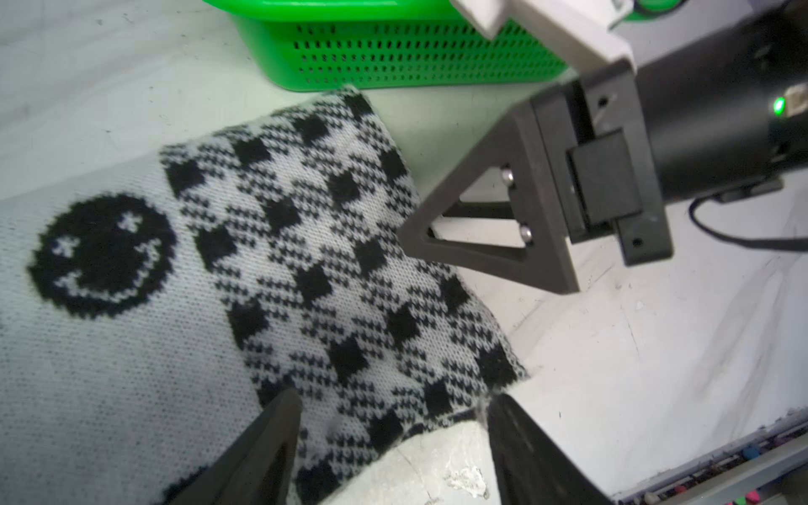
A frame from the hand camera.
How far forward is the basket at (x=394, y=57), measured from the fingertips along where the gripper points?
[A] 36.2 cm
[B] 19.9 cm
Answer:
B
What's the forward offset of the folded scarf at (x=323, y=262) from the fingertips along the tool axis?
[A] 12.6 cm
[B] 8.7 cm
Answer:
B
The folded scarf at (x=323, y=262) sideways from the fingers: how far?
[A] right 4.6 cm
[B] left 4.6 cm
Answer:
B
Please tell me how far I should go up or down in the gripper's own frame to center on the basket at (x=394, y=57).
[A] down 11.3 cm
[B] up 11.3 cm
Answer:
B
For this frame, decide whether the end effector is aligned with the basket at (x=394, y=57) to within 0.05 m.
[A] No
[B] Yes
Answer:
A
